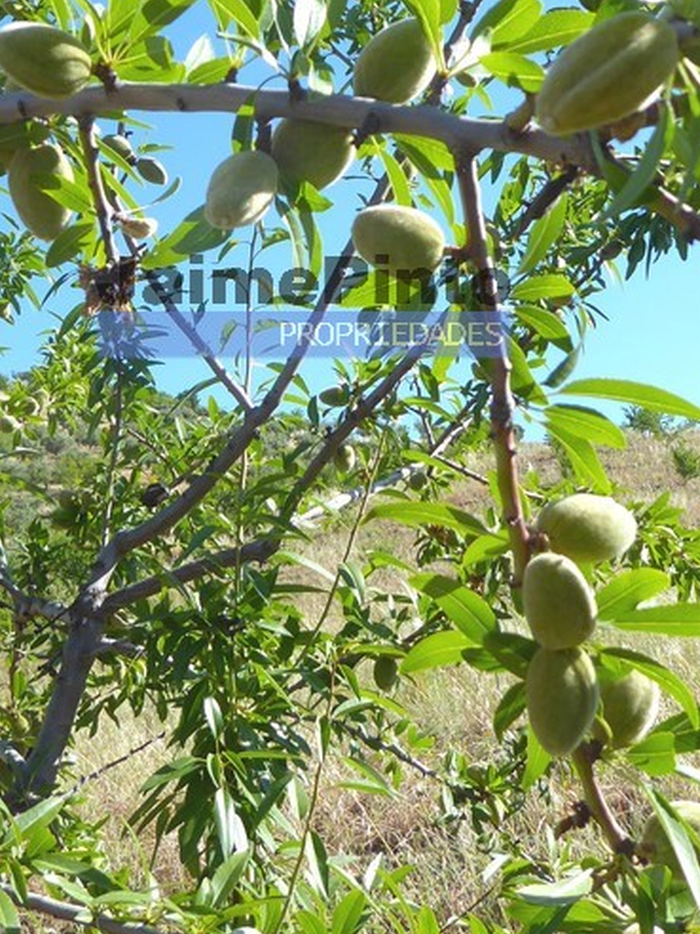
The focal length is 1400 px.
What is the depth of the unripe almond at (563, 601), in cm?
55.5
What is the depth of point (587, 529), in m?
0.519
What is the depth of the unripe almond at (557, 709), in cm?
55.0
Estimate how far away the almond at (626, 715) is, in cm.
58.0
